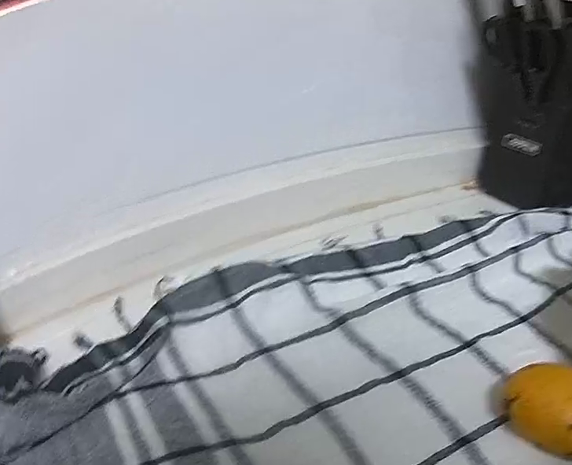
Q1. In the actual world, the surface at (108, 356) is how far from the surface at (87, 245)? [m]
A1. 0.114 m

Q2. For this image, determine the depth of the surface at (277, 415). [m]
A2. 0.253 m

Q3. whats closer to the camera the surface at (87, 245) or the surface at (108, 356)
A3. the surface at (108, 356)

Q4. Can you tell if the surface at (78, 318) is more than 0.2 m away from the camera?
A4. yes

